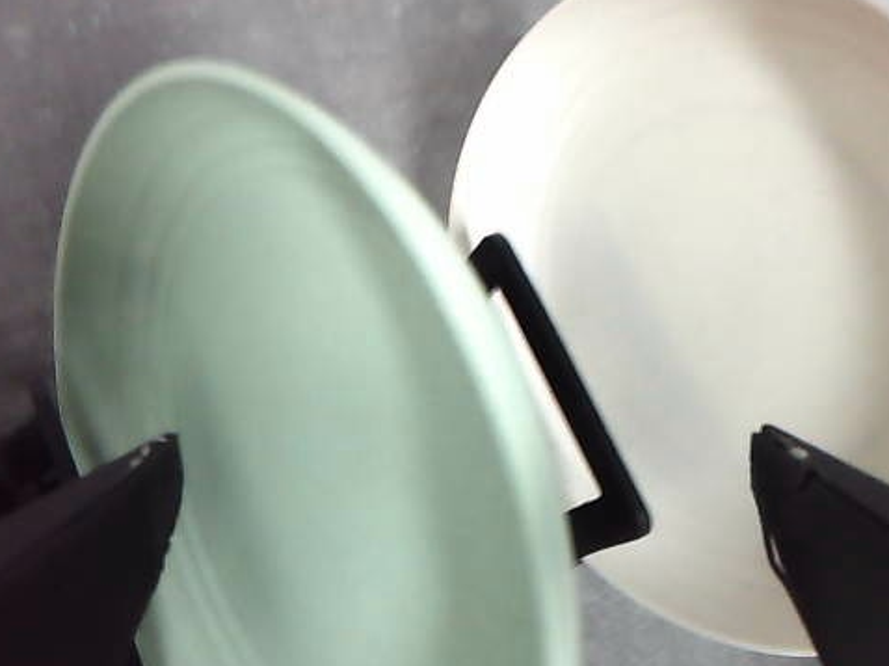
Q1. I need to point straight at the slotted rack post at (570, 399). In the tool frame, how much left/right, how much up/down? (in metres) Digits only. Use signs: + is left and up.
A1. -0.031, -0.057

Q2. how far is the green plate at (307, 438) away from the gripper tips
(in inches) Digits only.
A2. 3.3

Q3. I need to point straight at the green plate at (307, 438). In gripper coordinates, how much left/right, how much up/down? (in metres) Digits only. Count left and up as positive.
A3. 0.039, -0.031

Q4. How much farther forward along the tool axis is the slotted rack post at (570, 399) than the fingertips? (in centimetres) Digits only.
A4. 13.5

